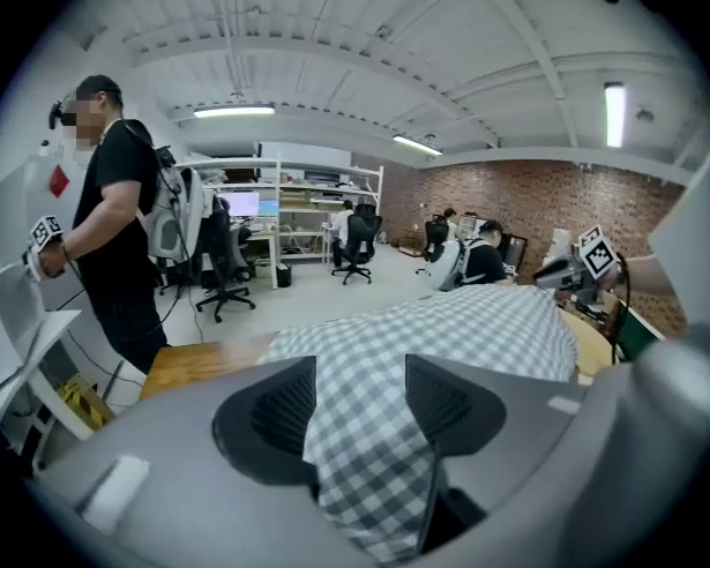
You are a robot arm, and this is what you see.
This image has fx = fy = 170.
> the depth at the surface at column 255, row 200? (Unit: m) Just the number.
1.91
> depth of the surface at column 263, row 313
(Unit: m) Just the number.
1.48
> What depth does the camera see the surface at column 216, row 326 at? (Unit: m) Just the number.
1.21
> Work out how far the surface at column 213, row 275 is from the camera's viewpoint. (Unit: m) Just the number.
1.18
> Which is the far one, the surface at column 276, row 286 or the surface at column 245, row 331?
surface at column 276, row 286
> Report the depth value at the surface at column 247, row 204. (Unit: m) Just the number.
1.87
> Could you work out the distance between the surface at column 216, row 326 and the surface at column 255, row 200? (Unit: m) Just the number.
1.57
